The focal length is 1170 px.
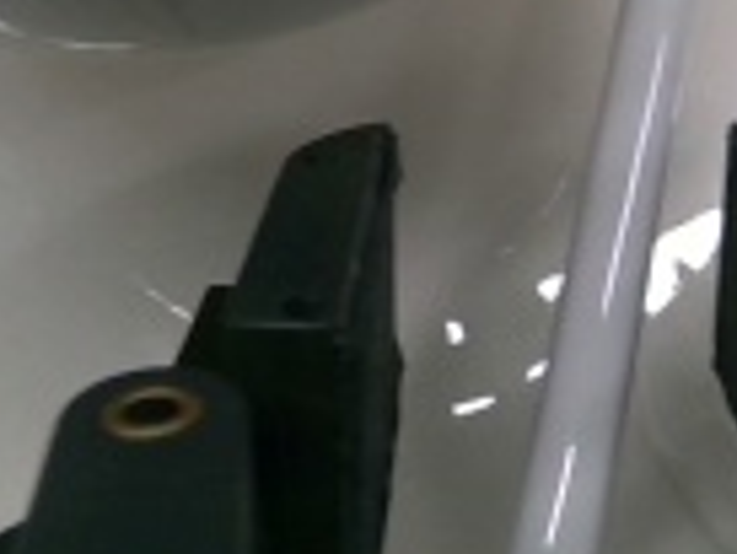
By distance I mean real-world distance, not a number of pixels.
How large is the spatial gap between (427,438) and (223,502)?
0.189 feet

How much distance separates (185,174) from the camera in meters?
0.133

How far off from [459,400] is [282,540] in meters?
0.046

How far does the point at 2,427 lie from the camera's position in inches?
4.94

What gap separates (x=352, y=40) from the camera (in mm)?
135

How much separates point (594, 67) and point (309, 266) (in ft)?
0.203

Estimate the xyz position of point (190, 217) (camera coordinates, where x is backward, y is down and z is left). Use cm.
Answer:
(-13.2, -0.7, 1.9)

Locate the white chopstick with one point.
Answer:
[594, 320]

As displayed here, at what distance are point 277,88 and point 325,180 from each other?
48mm

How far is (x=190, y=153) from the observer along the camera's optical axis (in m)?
0.134

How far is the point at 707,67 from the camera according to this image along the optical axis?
0.414ft

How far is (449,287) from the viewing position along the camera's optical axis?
124 millimetres

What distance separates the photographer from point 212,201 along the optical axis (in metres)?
0.132

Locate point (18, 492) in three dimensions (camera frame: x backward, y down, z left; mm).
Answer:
(-122, 21, 35)

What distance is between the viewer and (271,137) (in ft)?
0.436
